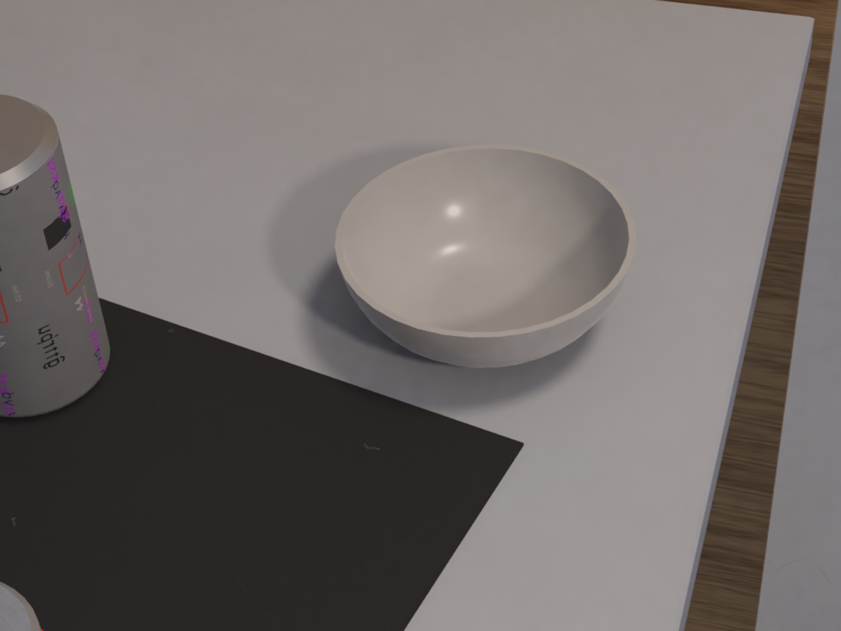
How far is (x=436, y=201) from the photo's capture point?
2.484 ft

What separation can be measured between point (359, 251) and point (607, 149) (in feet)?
0.517

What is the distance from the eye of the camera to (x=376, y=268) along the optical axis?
0.735 m

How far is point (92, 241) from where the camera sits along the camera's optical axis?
0.788 metres

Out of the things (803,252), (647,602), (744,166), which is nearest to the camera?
(647,602)

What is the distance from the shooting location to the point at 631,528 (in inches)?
25.31

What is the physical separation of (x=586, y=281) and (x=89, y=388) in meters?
0.216

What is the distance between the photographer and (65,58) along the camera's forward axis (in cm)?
90.3

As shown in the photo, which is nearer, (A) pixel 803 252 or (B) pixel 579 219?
(B) pixel 579 219

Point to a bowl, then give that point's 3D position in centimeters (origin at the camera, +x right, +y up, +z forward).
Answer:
[486, 253], at (2.9, 2.8, 75.8)

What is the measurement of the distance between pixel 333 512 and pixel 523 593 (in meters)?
0.083

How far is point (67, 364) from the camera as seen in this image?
0.689 m

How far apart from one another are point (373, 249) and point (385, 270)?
1.1 centimetres

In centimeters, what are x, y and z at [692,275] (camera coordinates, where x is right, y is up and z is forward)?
(12.0, 1.8, 74.8)

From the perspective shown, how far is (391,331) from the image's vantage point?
0.681 meters

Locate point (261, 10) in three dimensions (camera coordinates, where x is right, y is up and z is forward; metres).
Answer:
(-0.088, 0.167, 0.928)

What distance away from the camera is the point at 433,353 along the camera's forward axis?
678mm

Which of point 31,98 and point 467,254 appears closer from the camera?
point 467,254
